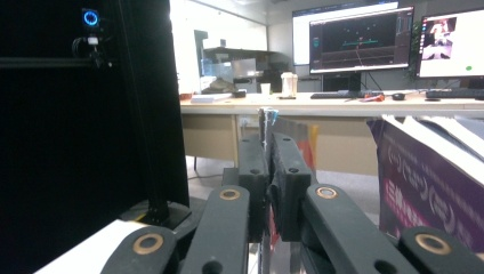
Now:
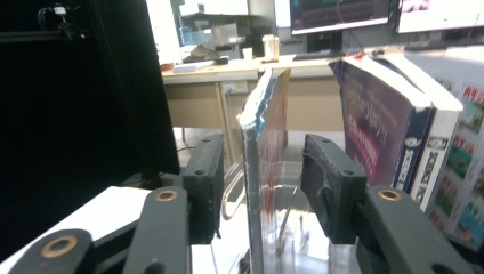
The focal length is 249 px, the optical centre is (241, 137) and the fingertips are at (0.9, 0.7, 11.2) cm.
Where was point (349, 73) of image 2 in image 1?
[392, 136]
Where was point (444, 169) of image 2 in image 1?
out of view
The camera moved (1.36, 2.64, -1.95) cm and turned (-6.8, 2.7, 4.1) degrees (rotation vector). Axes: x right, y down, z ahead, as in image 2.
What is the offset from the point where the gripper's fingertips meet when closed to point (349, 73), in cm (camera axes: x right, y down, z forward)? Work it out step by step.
In image 1: (392, 136)
Lens distortion: small
Corrected for the turn = (392, 136) rotated by (6.8, -2.7, -4.1) degrees = (376, 96)
Shift in x = 376 - 349 = 27 px
Pixels from centre = 376 - 241 = 135 px
Depth = (focal length * move right - pixels from centre * move ahead) / shift = (249 * 1.36 - 135 * (-1.95)) / 27 = (338.64 - (-263.25)) / 27 = 601.89 / 27 = 22.3 cm
Right of the camera = (x - centre x) * depth / focal length = (349 - 241) * 22.3 / 249 = 9.7 cm
Down from the camera = (y - centre y) * depth / focal length = (73 - 137) * 22.3 / 249 = -5.7 cm
From the fingertips = (right, down, depth) - fingertips = (9.7, -5.7, 22.3) - (0.9, 0.7, 11.2) = (8.8, -6.4, 11.1) cm
If I closed now, would that point be between the fingertips? no
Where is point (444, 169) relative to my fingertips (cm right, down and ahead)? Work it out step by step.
In image 1: out of view, so can't triangulate
Estimated depth: about 20.0 cm
Right of the camera: about 16.5 cm
Down from the camera: about 2.6 cm
From the fingertips = (right, down, depth) - fingertips = (16.5, 2.6, 20.0) - (0.9, 0.7, 11.2) = (15.6, 1.9, 8.8) cm
If I closed now, would that point be between the fingertips? no
